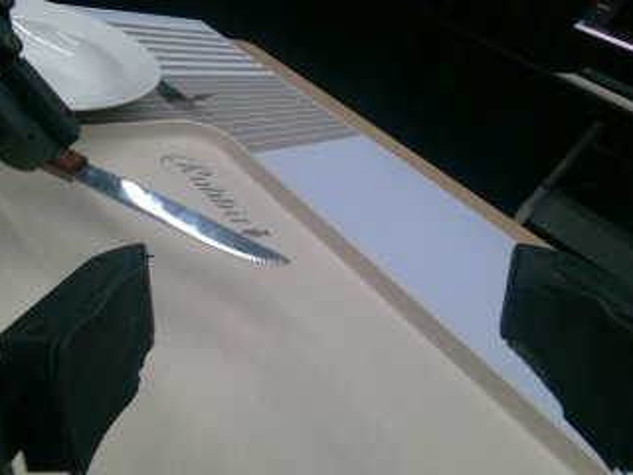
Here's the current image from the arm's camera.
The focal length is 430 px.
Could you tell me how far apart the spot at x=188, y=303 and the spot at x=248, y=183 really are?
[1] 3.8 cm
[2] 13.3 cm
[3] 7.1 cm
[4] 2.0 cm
[2]
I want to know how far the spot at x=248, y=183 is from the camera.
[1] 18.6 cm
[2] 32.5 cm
[2]
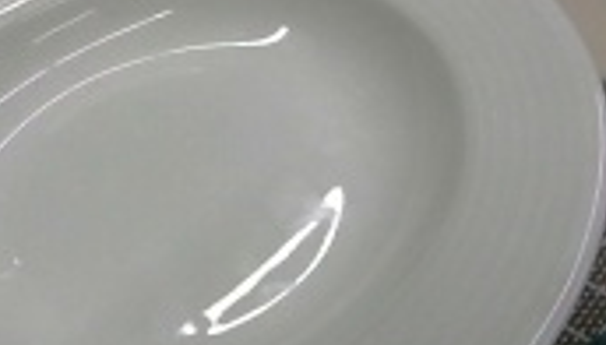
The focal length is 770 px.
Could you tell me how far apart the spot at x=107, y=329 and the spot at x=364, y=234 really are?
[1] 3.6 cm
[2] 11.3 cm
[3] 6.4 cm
[3]
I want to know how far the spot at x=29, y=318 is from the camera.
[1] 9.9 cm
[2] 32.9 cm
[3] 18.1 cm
[3]
